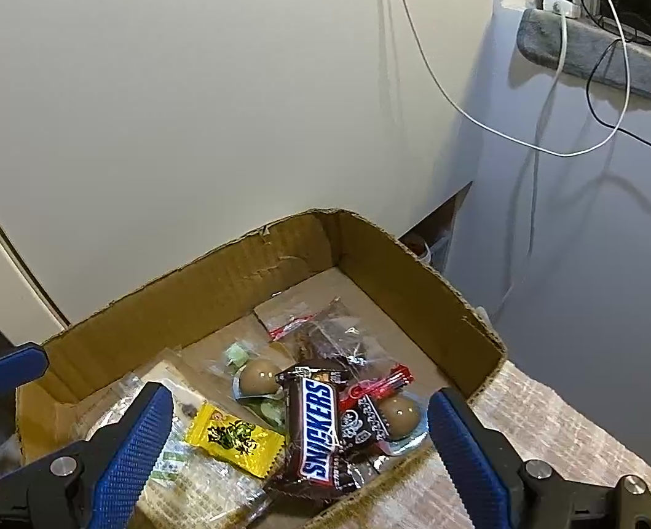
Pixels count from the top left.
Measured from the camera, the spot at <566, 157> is 48 centimeters away.
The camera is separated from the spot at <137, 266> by 26 centimeters.
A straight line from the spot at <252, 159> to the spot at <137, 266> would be 12 centimeters long.
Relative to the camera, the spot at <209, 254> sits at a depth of 24 centimeters.
